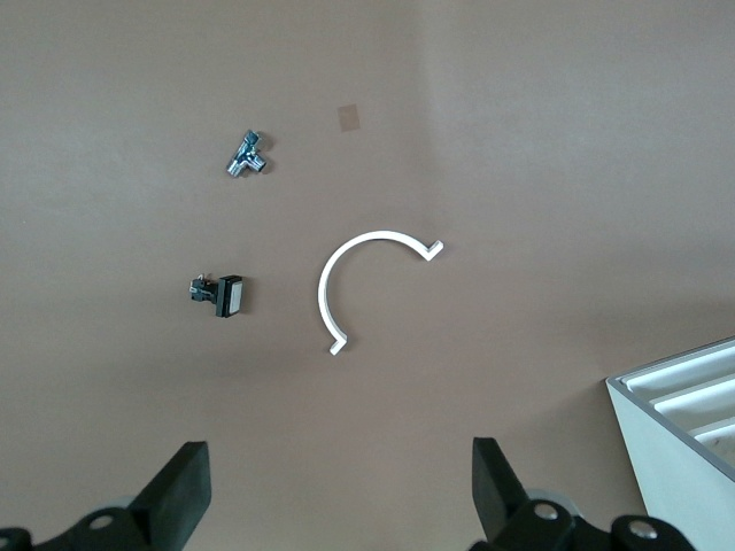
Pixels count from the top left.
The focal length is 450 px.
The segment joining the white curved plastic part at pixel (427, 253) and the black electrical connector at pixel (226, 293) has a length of 0.254 m.
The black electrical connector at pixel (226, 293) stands 0.030 m high.
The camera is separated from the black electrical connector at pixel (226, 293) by 0.553 m.
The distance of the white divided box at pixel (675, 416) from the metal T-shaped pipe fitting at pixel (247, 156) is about 0.583 m.
